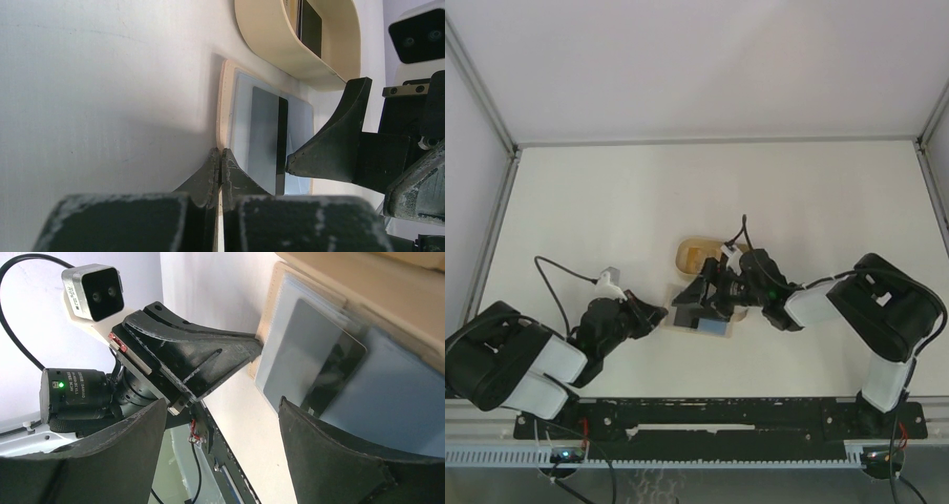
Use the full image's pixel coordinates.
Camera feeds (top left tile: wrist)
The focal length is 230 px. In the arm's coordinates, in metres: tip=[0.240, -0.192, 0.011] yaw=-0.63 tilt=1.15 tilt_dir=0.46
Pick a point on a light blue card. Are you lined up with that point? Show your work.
Light blue card: pixel (241, 120)
Spot straight below the gripper: (213, 153)
Offset right in the image ~ 0.021 m
Offset up in the image ~ 0.023 m
Image right, in the arm's axes = (cos(yaw), sin(yaw)) = (cos(-0.63), sin(-0.63)) = (0.808, -0.589)
Image up, in the arm's axes = (-sin(yaw), cos(yaw)) = (0.589, 0.808)
Move = offset right * image right + offset up * image up = 0.021 * (0.808, -0.589) + 0.023 * (0.589, 0.808) = (0.031, 0.006) m
New position = tip + move = (0.240, -0.192) + (0.031, 0.006) = (0.271, -0.186) m
Length of the move = sqrt(0.031**2 + 0.006**2) = 0.032 m
Lined up (within 0.02 m)? 0.032 >= 0.02, so no
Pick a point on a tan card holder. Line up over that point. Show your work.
Tan card holder: pixel (223, 100)
Spot straight below the gripper: (213, 153)
Offset right in the image ~ 0.002 m
Offset up in the image ~ 0.036 m
Image right, in the arm's axes = (cos(yaw), sin(yaw)) = (cos(-0.63), sin(-0.63)) = (0.808, -0.589)
Image up, in the arm's axes = (-sin(yaw), cos(yaw)) = (0.589, 0.808)
Move = offset right * image right + offset up * image up = 0.002 * (0.808, -0.589) + 0.036 * (0.589, 0.808) = (0.023, 0.028) m
New position = tip + move = (0.240, -0.192) + (0.023, 0.028) = (0.263, -0.164) m
Length of the move = sqrt(0.023**2 + 0.028**2) = 0.036 m
Lined up before the move (within 0.02 m)? 0.036 >= 0.02, so no
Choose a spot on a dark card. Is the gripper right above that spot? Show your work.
Dark card: pixel (265, 136)
Spot straight below the gripper: (213, 153)
Offset right in the image ~ 0.049 m
Offset up in the image ~ 0.011 m
Image right, in the arm's axes = (cos(yaw), sin(yaw)) = (cos(-0.63), sin(-0.63)) = (0.808, -0.589)
Image up, in the arm's axes = (-sin(yaw), cos(yaw)) = (0.589, 0.808)
Move = offset right * image right + offset up * image up = 0.049 * (0.808, -0.589) + 0.011 * (0.589, 0.808) = (0.046, -0.020) m
New position = tip + move = (0.240, -0.192) + (0.046, -0.020) = (0.286, -0.212) m
Length of the move = sqrt(0.046**2 + (-0.020)**2) = 0.050 m
Lined up (within 0.02 m)? 0.050 >= 0.02, so no
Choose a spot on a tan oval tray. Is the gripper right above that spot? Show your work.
Tan oval tray: pixel (272, 47)
Spot straight below the gripper: (213, 153)
Offset right in the image ~ 0.039 m
Offset up in the image ~ 0.078 m
Image right, in the arm's axes = (cos(yaw), sin(yaw)) = (cos(-0.63), sin(-0.63)) = (0.808, -0.589)
Image up, in the arm's axes = (-sin(yaw), cos(yaw)) = (0.589, 0.808)
Move = offset right * image right + offset up * image up = 0.039 * (0.808, -0.589) + 0.078 * (0.589, 0.808) = (0.077, 0.040) m
New position = tip + move = (0.240, -0.192) + (0.077, 0.040) = (0.317, -0.152) m
Length of the move = sqrt(0.077**2 + 0.040**2) = 0.087 m
Lined up (within 0.02 m)? 0.087 >= 0.02, so no
